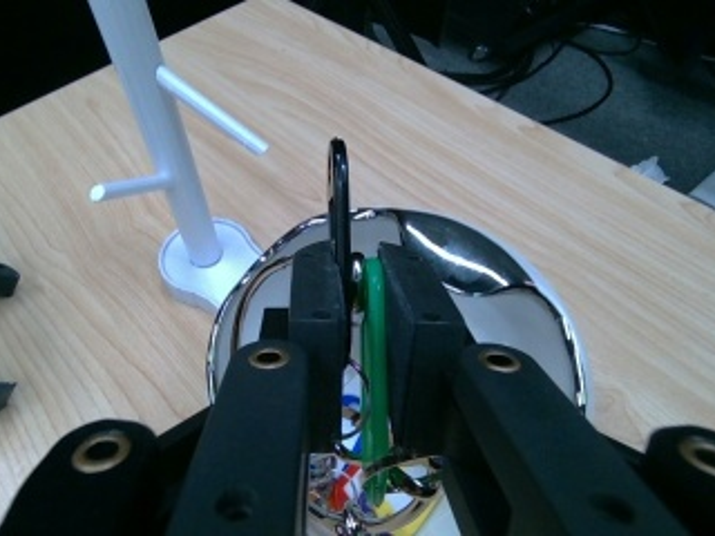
The camera sees the chrome bowl at (x=503, y=273) at a depth of 15.8 cm.
The camera is separated from the white peg stand at (x=166, y=135) by 21.0 cm.
The spot at (x=640, y=150) sits 135.2 cm from the camera.
The spot at (x=30, y=63) sits 73.6 cm from the camera.
The distance from the chrome bowl at (x=503, y=273) to the spot at (x=383, y=90) is 29.6 cm.
